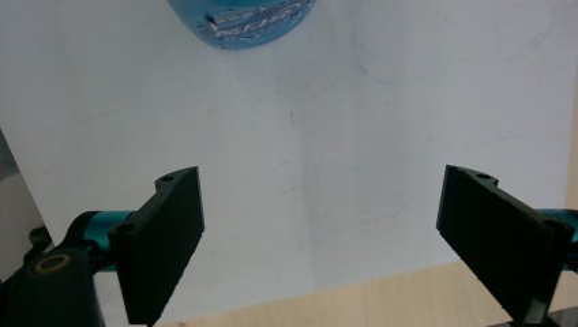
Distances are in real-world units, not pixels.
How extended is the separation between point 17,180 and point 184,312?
0.638ft

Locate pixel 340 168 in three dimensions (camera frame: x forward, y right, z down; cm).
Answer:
(27.3, 4.8, 0.4)

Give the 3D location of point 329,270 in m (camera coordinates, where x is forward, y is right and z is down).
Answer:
(0.302, 0.042, 0.109)

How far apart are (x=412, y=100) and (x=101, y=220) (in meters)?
0.254

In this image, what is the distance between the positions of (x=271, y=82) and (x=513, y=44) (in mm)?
212

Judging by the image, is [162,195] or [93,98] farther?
[93,98]

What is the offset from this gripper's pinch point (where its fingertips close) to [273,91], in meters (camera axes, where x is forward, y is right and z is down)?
(0.137, -0.021, -0.069)

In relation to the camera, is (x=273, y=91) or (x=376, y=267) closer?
(x=273, y=91)

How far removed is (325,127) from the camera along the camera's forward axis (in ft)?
0.857

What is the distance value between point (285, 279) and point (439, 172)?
18.5 centimetres

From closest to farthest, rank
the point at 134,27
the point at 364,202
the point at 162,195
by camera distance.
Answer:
1. the point at 162,195
2. the point at 134,27
3. the point at 364,202

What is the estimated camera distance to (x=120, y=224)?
0.219 ft

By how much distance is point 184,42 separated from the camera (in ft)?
0.768

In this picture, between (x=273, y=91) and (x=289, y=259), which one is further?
(x=289, y=259)

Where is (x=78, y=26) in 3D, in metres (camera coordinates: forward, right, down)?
(0.226, -0.161, -0.106)

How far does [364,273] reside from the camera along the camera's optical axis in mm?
307

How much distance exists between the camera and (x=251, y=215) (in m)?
0.279

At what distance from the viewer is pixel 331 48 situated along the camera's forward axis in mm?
244

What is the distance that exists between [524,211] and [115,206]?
290mm

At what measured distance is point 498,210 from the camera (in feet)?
0.249

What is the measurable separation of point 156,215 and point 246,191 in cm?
20.0

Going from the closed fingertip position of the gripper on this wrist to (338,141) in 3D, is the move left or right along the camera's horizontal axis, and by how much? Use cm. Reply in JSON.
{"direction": "right", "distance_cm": 3.7}

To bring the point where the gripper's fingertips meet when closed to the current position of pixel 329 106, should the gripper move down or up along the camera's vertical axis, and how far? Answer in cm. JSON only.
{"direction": "up", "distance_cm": 5.8}

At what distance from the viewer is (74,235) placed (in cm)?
7.1

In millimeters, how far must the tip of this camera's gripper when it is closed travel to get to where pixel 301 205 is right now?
170

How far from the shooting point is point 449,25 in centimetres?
24.6

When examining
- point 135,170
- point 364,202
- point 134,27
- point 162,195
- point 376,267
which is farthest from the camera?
point 376,267
